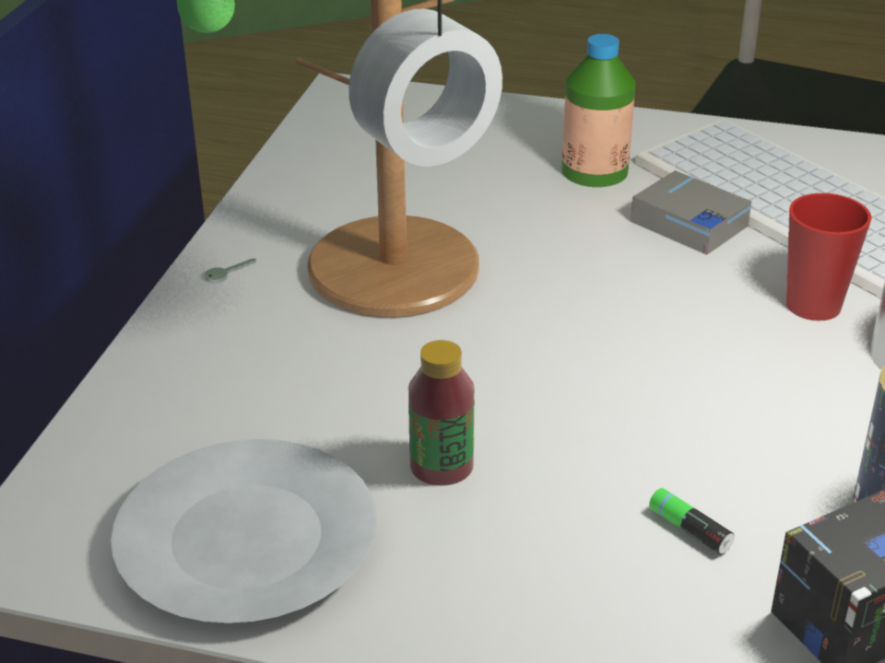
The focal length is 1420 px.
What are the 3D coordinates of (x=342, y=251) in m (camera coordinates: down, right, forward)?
(-0.074, -0.093, 1.314)

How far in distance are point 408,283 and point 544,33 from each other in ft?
8.706

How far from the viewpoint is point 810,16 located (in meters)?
3.882

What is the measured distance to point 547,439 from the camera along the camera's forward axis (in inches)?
43.90

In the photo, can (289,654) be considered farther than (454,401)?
No

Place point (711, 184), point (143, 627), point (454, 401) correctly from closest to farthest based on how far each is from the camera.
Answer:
point (143, 627)
point (454, 401)
point (711, 184)

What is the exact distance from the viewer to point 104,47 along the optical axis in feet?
4.945

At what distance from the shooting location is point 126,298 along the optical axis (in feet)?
5.416

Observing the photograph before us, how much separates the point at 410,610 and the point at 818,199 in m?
0.535

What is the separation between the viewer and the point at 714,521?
3.325 ft

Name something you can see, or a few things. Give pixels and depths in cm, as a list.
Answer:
- key (223,273): 130.4 cm
- cup (823,252): 119.5 cm

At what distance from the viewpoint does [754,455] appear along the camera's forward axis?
109.9 cm

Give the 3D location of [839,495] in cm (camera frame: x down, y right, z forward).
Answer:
(12.3, 29.7, 106.1)

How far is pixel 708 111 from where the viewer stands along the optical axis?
2.417m

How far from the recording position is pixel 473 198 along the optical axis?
1420 millimetres

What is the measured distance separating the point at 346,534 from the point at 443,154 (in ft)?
0.961

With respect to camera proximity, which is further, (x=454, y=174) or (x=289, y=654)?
(x=454, y=174)

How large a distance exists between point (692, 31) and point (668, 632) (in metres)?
3.067
